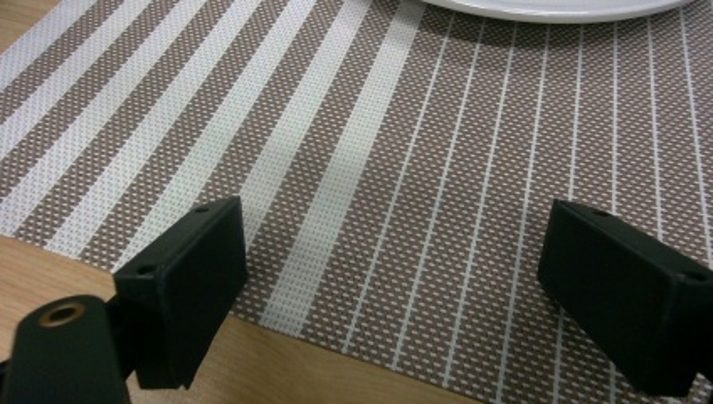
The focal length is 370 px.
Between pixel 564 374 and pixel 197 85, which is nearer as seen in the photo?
pixel 564 374

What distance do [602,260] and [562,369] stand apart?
0.037 m

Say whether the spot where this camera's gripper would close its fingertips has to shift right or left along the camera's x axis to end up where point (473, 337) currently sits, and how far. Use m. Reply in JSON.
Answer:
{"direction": "right", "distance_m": 0.021}

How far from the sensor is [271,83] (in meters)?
0.134

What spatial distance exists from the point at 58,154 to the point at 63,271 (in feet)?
0.143

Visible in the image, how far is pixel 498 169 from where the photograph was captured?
0.382ft

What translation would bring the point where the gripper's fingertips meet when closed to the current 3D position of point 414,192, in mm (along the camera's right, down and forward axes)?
(9, -11, 0)

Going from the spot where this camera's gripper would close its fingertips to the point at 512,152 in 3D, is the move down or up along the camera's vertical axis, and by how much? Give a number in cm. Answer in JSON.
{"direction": "up", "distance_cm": 2.5}

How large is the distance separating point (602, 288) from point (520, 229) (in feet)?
0.125

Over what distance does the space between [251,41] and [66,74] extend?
2.77 inches

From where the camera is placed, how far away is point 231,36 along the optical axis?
146mm

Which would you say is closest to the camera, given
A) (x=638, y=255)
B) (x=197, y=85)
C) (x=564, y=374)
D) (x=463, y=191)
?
(x=638, y=255)

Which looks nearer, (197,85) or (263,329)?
(263,329)

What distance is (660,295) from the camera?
58 millimetres

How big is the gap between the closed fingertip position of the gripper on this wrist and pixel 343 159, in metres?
0.027

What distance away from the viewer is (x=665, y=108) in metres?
0.128

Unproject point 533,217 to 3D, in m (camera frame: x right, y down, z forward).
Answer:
(0.053, 0.004, 0.109)

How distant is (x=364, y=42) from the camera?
14.4 centimetres

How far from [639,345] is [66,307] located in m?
0.094

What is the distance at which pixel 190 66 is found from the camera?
0.455 feet

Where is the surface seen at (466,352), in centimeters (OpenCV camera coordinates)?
(2.8, 3.8, 9.2)

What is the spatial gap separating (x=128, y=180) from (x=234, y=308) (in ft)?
0.186

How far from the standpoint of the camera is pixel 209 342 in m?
0.072

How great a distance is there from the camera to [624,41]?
144 mm

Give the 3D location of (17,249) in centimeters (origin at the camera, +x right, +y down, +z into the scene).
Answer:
(-9.9, 1.4, 10.6)

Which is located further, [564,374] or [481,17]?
[481,17]

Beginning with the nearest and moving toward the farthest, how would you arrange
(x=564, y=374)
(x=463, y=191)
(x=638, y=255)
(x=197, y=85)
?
1. (x=638, y=255)
2. (x=564, y=374)
3. (x=463, y=191)
4. (x=197, y=85)
